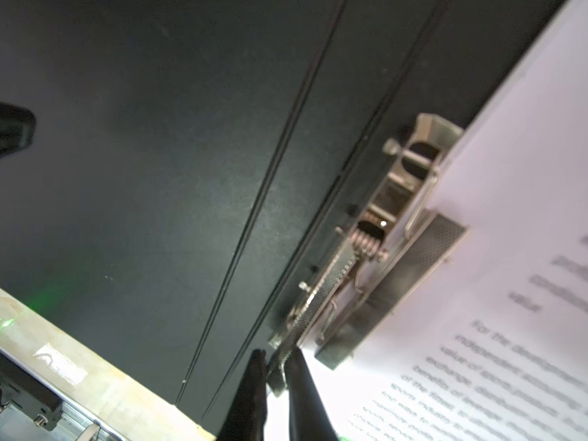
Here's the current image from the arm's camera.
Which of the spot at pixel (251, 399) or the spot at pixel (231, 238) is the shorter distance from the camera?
spot at pixel (251, 399)

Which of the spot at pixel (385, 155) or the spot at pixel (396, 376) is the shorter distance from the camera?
spot at pixel (385, 155)

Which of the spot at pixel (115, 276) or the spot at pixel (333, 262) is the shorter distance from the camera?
spot at pixel (333, 262)

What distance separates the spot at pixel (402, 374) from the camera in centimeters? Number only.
9.2

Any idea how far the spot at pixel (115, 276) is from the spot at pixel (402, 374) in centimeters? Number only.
13.5

